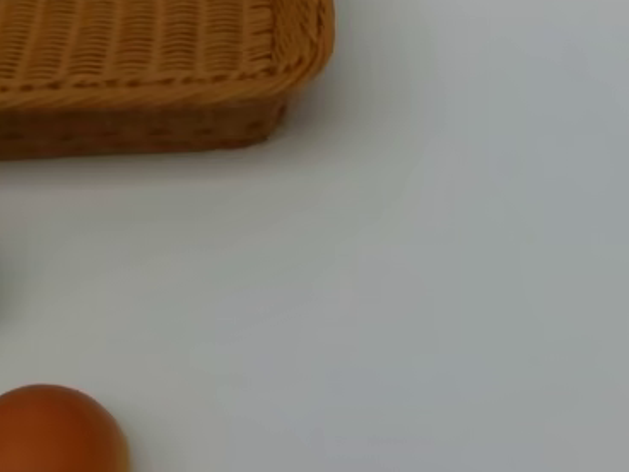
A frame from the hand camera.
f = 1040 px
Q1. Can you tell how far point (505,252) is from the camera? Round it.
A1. ~50 centimeters

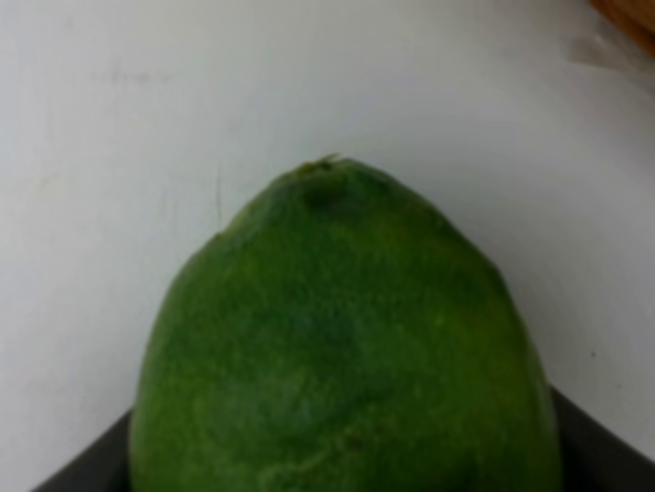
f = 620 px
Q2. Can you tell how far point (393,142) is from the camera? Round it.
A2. ~14 centimeters

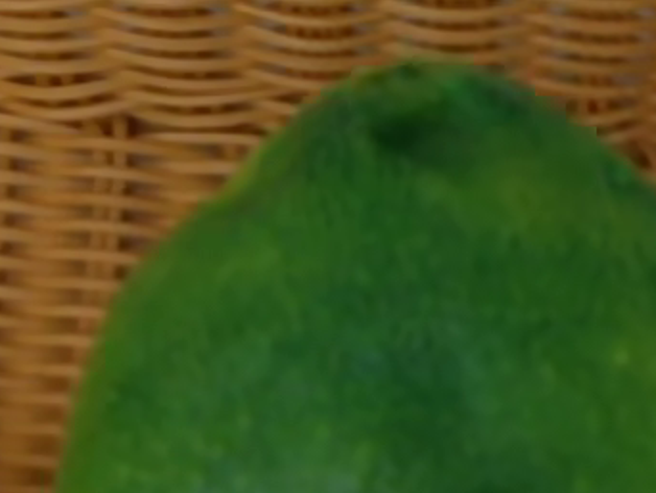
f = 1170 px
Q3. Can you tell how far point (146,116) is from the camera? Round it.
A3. ~25 centimeters

